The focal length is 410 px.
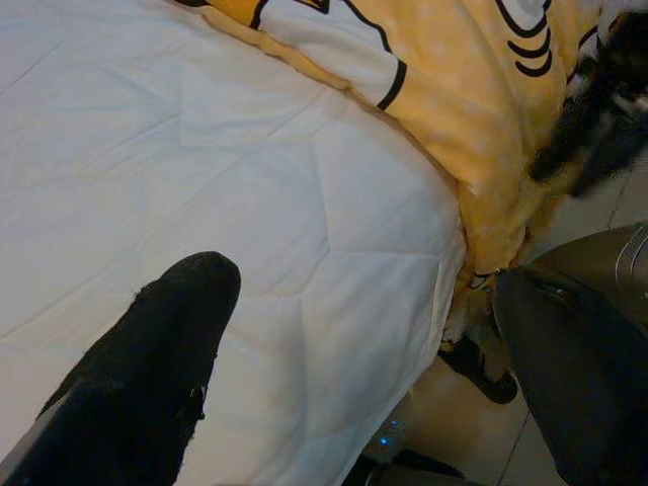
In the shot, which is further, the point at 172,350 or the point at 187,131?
the point at 187,131

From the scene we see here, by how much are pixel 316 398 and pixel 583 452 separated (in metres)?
0.190

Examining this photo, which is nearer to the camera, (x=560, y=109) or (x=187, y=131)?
(x=187, y=131)

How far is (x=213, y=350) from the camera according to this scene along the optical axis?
8.8 cm

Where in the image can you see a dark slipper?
(479, 367)

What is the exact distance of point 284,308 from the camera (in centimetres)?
25.3

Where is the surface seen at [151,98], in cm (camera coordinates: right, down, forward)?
(-13.0, -10.8, 30.5)

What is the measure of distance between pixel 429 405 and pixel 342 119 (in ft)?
2.428

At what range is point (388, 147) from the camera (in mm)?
295

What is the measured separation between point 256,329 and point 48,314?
122 mm

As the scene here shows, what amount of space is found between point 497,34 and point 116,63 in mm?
295

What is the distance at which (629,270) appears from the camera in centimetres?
39.2

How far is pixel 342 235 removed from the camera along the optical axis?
0.894 feet

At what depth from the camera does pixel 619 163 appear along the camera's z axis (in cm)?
27.6

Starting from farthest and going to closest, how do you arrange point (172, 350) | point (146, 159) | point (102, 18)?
point (102, 18) > point (146, 159) > point (172, 350)

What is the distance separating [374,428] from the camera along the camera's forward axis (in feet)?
0.908

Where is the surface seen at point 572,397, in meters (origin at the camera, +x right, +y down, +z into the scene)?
(0.044, 0.027, 0.074)

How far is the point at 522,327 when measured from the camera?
0.089 m
